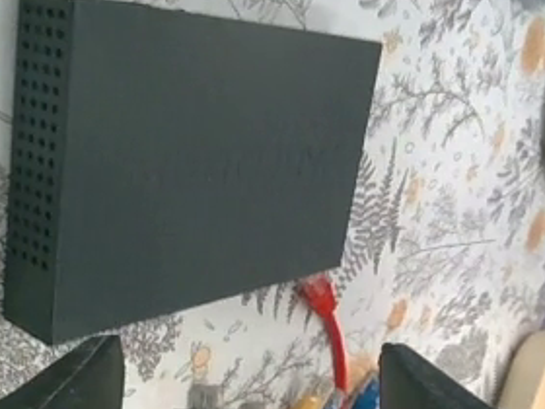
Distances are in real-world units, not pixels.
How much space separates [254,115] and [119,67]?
2.52 inches

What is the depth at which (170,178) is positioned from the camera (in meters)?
0.24

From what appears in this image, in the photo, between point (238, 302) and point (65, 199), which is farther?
point (238, 302)

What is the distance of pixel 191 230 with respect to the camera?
0.844 ft

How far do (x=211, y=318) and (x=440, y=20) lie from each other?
0.679ft

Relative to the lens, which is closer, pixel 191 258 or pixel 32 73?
pixel 32 73

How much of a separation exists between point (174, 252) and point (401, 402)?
0.459ft

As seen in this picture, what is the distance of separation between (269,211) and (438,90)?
0.18 metres

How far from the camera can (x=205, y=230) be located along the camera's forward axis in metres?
0.26

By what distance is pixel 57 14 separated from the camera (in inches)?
8.04

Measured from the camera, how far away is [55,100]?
208mm

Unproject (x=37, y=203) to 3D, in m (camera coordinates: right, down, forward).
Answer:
(-0.067, 0.000, 0.217)

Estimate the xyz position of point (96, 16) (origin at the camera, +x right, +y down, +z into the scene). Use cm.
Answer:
(-4.7, -4.9, 20.6)

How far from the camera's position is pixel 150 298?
0.817ft

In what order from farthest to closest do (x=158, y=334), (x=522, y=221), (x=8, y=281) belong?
1. (x=522, y=221)
2. (x=158, y=334)
3. (x=8, y=281)

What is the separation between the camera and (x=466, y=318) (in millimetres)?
569

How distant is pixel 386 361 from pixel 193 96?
12.6 cm

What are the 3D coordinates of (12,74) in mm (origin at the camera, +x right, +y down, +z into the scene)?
(-74, -36, 218)

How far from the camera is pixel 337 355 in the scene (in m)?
0.41

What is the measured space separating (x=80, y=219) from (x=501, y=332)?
0.51m

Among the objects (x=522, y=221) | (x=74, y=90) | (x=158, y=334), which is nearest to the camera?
(x=74, y=90)

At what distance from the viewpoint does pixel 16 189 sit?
0.731ft

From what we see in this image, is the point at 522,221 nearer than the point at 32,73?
No
